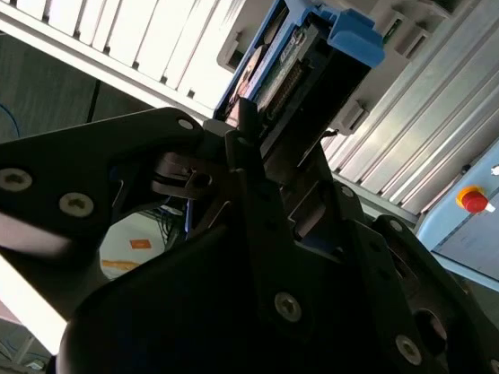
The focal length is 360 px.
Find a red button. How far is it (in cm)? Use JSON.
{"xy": [475, 202], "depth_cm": 46.8}
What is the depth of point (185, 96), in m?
0.476
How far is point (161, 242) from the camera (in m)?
1.526
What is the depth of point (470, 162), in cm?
50.0
